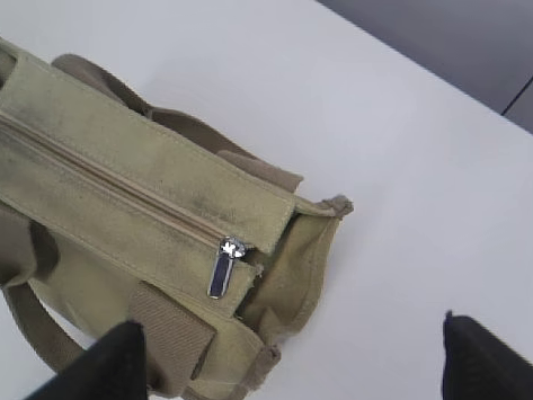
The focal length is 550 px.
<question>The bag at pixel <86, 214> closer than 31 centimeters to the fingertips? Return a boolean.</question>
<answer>True</answer>
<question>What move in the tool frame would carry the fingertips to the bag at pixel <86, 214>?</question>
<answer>Left: 11.6 centimeters, then down: 3.9 centimeters, then forward: 20.0 centimeters</answer>
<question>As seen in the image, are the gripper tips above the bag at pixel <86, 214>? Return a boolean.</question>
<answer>False</answer>
